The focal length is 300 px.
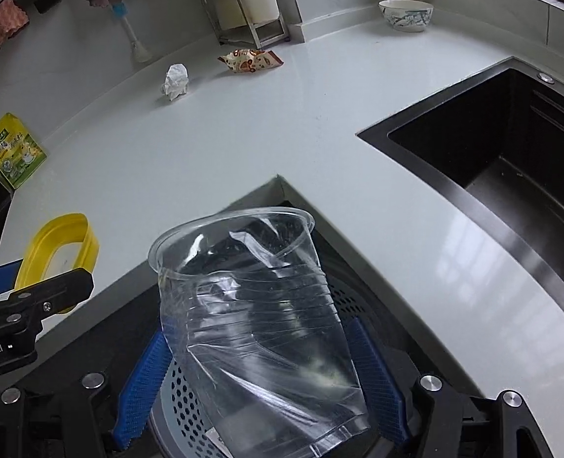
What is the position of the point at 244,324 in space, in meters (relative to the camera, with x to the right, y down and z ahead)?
(-0.014, 0.035, 0.108)

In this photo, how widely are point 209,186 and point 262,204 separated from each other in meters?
0.059

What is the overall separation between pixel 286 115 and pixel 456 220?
0.779 feet

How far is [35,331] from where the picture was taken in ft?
0.287

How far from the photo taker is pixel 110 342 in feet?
1.014

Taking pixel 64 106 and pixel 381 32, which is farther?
pixel 64 106

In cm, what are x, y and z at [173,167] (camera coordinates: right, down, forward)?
(-13.2, -7.8, 35.2)

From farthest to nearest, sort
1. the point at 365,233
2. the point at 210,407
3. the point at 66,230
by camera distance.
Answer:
1. the point at 365,233
2. the point at 66,230
3. the point at 210,407

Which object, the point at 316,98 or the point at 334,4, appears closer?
the point at 316,98

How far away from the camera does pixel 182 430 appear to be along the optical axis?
0.852ft

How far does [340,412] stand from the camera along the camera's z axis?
98mm

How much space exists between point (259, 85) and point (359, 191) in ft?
0.939

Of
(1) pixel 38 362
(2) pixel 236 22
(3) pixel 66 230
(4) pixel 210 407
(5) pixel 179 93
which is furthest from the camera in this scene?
(2) pixel 236 22

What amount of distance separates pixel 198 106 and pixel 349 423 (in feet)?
1.555

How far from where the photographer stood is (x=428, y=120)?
1.041ft

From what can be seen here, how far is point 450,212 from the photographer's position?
0.220 meters

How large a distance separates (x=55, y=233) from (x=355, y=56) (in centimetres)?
49.3

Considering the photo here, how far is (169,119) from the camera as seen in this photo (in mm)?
452

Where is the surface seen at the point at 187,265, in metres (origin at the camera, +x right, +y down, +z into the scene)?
(-0.037, 0.014, 0.114)

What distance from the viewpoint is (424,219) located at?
8.77 inches

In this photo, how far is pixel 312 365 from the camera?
0.105 metres

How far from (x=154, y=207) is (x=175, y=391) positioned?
21.1cm

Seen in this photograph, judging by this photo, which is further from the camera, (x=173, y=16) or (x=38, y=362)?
(x=173, y=16)
